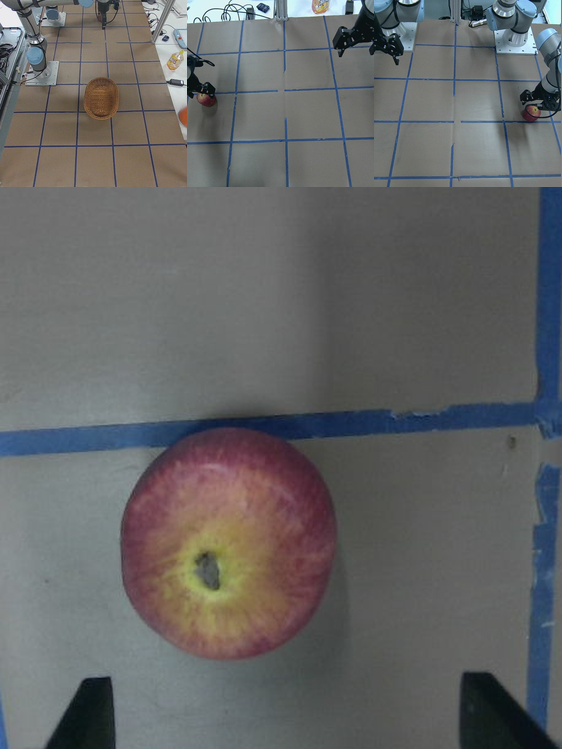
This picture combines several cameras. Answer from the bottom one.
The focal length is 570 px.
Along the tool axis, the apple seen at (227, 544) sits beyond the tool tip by 0.02m.
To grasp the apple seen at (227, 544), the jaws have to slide left.
